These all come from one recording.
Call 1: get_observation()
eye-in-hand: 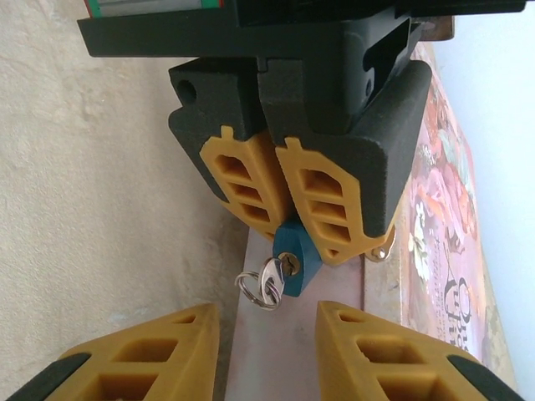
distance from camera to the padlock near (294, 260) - 10.8 centimeters
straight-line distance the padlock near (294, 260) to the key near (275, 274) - 0.9 centimeters
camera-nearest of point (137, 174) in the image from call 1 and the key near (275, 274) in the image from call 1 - the key near (275, 274) in the image from call 1
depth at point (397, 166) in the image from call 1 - 7.4 centimeters
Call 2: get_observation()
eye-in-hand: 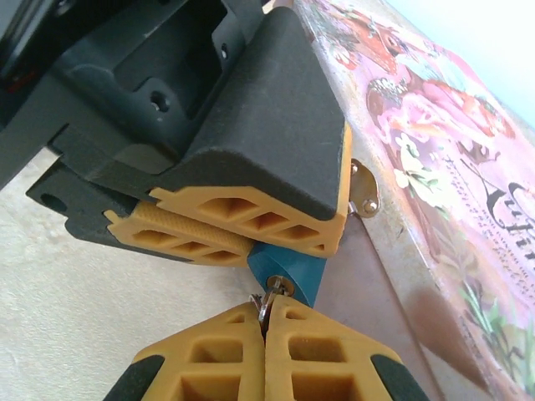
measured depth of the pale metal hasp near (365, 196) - 11.7 centimeters
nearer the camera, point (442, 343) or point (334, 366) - point (334, 366)
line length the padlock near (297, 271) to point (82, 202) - 5.5 centimeters
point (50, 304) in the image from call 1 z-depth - 14.1 centimeters
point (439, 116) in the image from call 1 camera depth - 23.0 centimeters
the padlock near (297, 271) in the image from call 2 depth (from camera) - 8.9 centimeters
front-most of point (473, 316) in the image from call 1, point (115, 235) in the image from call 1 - point (115, 235) in the image from call 1
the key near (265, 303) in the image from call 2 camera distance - 8.8 centimeters
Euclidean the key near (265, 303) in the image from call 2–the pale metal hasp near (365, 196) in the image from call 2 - 5.4 centimeters
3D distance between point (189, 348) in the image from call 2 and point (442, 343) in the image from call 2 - 8.1 centimeters
